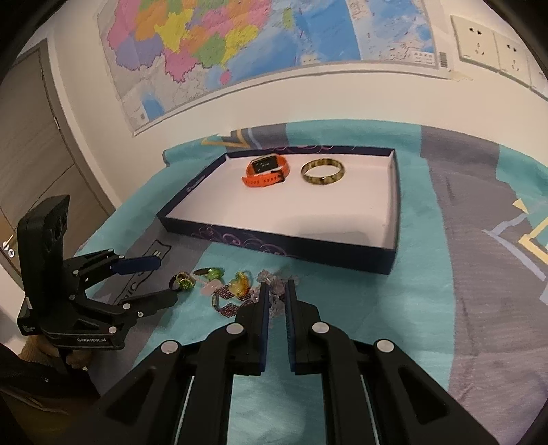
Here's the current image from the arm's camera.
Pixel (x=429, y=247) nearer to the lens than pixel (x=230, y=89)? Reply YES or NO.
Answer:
YES
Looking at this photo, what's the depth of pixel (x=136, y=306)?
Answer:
Approx. 138 millimetres
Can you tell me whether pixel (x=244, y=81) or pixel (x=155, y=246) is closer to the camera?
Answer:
Pixel (x=155, y=246)
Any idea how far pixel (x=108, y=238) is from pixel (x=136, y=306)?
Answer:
Approx. 318 millimetres
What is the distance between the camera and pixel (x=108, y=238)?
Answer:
Approx. 342 millimetres
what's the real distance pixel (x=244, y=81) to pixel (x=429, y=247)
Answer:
Approx. 427 millimetres
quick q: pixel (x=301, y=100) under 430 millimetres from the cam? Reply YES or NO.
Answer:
YES
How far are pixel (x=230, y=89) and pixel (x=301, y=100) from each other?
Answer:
Approx. 162 millimetres
